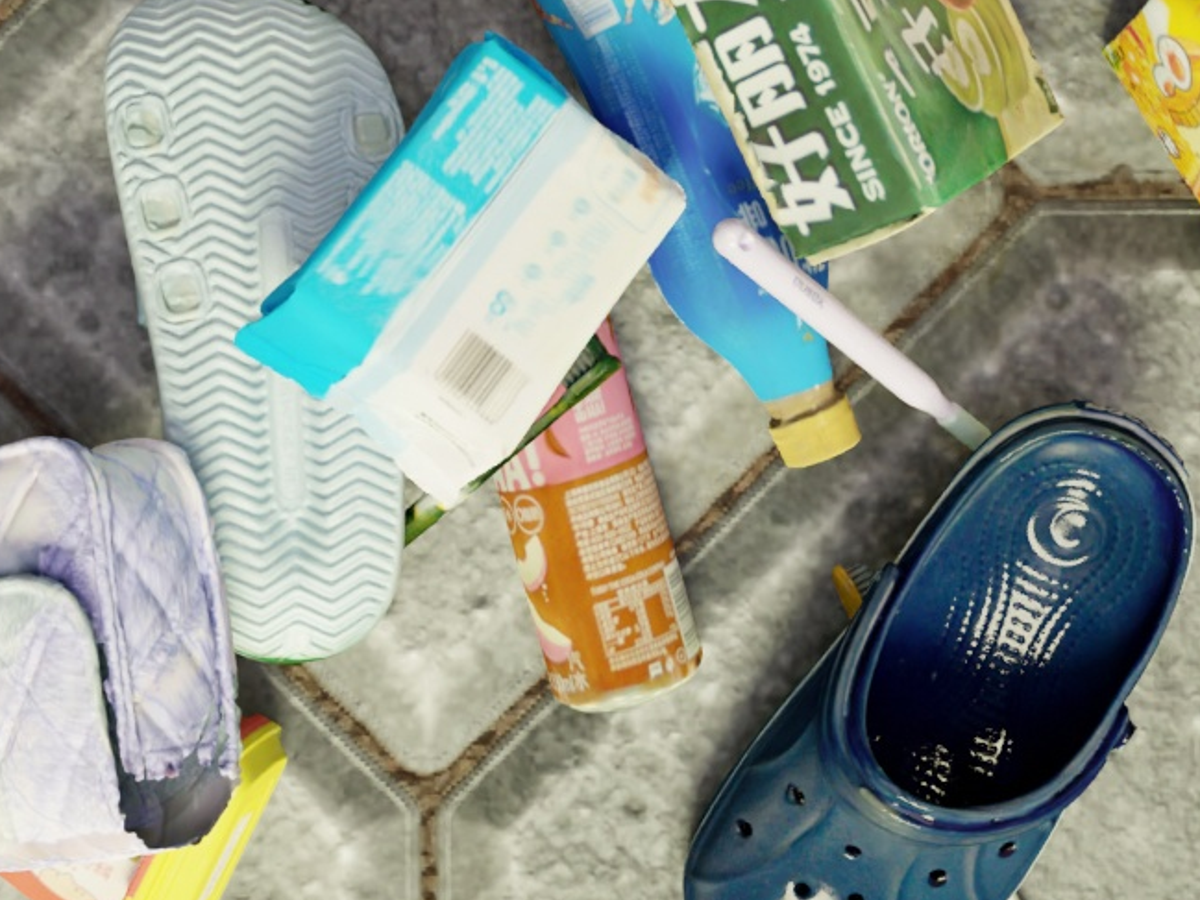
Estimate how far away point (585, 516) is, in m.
0.595
